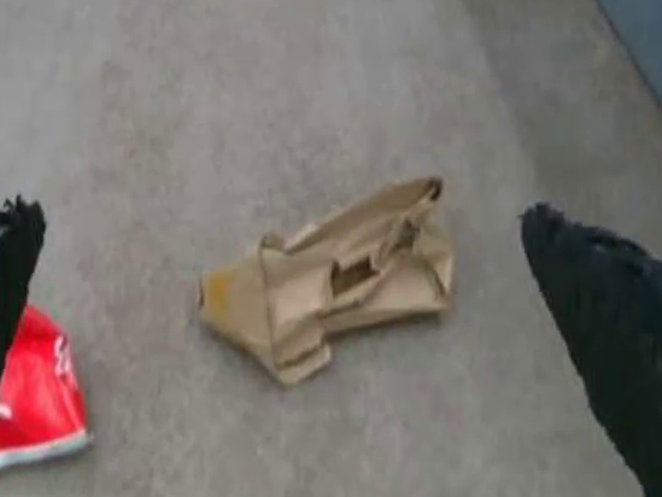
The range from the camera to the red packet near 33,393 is 14.2 in.
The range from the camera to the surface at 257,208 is 19.2 in.
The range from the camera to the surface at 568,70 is 22.2 in.
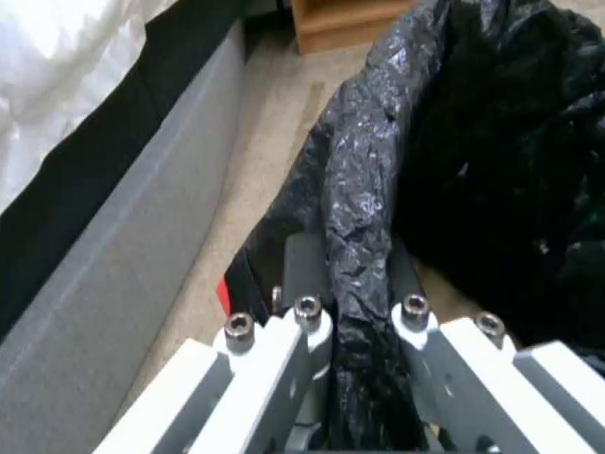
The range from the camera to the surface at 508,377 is 2.7 in.
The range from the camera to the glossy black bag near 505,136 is 6.8 in.
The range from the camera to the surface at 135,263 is 19.6 in.
